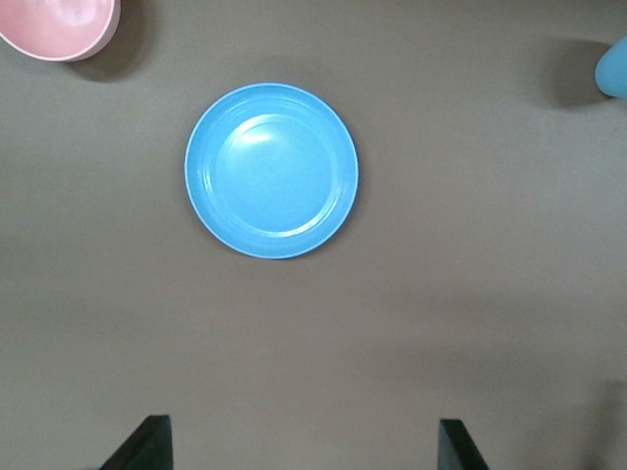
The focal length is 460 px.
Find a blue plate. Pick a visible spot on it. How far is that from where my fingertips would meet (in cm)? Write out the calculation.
Where the fingertips would meet: at (309, 429), depth: about 16.4 cm
Blue plate: at (270, 156), depth: about 53.4 cm
Forward = object depth - fingertip depth = 53.4 - 16.4 = 37.0 cm
Right of the fingertips: about -7.1 cm
Down from the fingertips: about -18.7 cm
Distance = sqrt(forward^2 + right^2 + down^2) = sqrt(37.0^2 + (-7.1)^2 + (-18.7)^2) = 42.1 cm
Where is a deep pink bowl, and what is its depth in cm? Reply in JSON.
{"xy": [53, 21], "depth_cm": 49.5}
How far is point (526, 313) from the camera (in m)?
0.58
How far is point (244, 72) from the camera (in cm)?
52.1
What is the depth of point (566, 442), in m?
0.62
